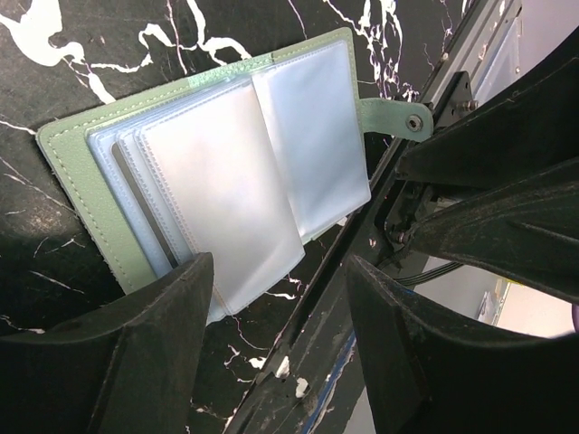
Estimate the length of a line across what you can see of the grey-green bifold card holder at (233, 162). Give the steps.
Physical size ≈ 10.5 cm
Edge pixels: (214, 69), (284, 275)
Size in pixels = √((284 − 214)² + (275 − 69)²) = 218 px
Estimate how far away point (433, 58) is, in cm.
30.1
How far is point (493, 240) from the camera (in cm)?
13.0
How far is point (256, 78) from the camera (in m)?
0.155
